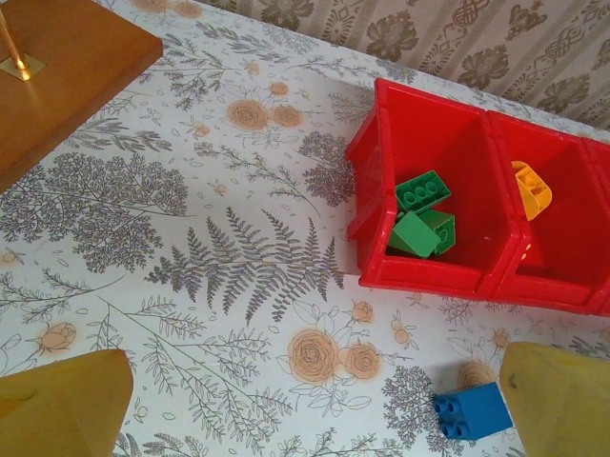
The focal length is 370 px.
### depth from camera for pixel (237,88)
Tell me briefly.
Roughly 387 mm.

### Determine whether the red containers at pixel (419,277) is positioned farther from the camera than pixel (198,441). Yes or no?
yes

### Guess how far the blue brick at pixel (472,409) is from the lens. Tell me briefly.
Roughly 268 mm.

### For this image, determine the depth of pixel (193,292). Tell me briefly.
The depth is 280 mm.

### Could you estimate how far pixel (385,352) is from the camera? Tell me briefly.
Looks like 303 mm.

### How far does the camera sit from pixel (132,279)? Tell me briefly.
Its depth is about 271 mm.

